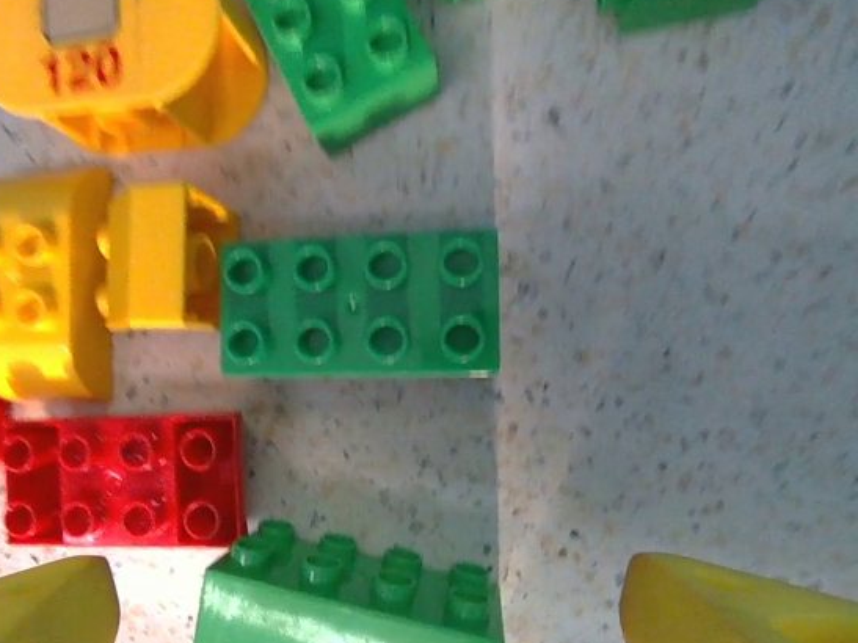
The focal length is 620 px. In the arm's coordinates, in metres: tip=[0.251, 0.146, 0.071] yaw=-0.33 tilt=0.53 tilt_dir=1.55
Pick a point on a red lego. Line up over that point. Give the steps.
Red lego: pixel (121, 479)
Where the gripper would land: (410, 507)
Gap right in the picture ≈ -0.067 m
Gap up in the picture ≈ 0.009 m
Picture right, in the arm's axes = (cos(yaw), sin(yaw)) = (cos(-0.33), sin(-0.33)) = (0.946, -0.324)
Picture up, in the arm's axes = (-sin(yaw), cos(yaw)) = (0.324, 0.946)
Move = gap right * picture right + gap up * picture up = -0.067 * (0.946, -0.324) + 0.009 * (0.324, 0.946) = (-0.060, 0.030) m
New position = tip + move = (0.251, 0.146) + (-0.060, 0.030) = (0.191, 0.176) m
Length of the move = sqrt((-0.060)^2 + 0.030^2) = 0.067 m
Lined up before moving (within 0.02 m)? 0.067 >= 0.02, so no
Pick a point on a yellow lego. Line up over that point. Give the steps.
Yellow lego: pixel (134, 63)
Where the gripper would land: (410, 507)
Gap right in the picture ≈ -0.056 m
Gap up in the picture ≈ 0.101 m
Picture right, in the arm's axes = (cos(yaw), sin(yaw)) = (cos(-0.33), sin(-0.33)) = (0.946, -0.324)
Picture up, in the arm's axes = (-sin(yaw), cos(yaw)) = (0.324, 0.946)
Move = gap right * picture right + gap up * picture up = -0.056 * (0.946, -0.324) + 0.101 * (0.324, 0.946) = (-0.020, 0.114) m
New position = tip + move = (0.251, 0.146) + (-0.020, 0.114) = (0.231, 0.260) m
Length of the move = sqrt((-0.020)^2 + 0.114^2) = 0.116 m
Lined up before moving (within 0.02 m)? 0.116 >= 0.02, so no
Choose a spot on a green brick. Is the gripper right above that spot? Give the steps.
Green brick: pixel (399, 634)
Where the gripper would land: (410, 507)
Gap right in the picture ≈ 0.001 m
Gap up in the picture ≈ -0.019 m
Picture right, in the arm's axes = (cos(yaw), sin(yaw)) = (cos(-0.33), sin(-0.33)) = (0.946, -0.324)
Picture up, in the arm's axes = (-sin(yaw), cos(yaw)) = (0.324, 0.946)
Move = gap right * picture right + gap up * picture up = 0.001 * (0.946, -0.324) + (-0.019) * (0.324, 0.946) = (-0.005, -0.018) m
New position = tip + move = (0.251, 0.146) + (-0.005, -0.018) = (0.246, 0.128) m
Length of the move = sqrt((-0.005)^2 + (-0.018)^2) = 0.019 m
Lined up (within 0.02 m)? 0.019 < 0.02, so yes
